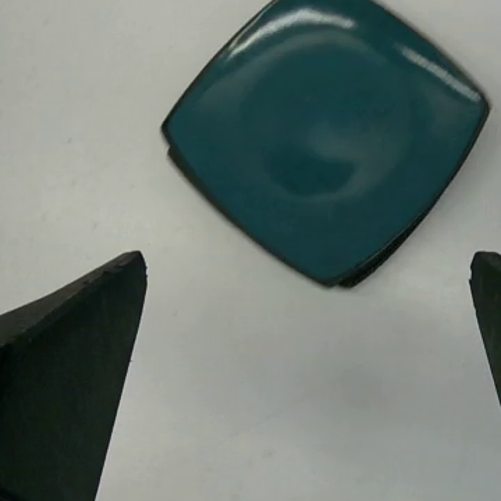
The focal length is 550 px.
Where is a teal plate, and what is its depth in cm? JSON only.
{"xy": [329, 124], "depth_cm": 39.1}
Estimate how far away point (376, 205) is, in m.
0.372
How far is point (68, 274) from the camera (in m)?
0.408
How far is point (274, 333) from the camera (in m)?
0.382
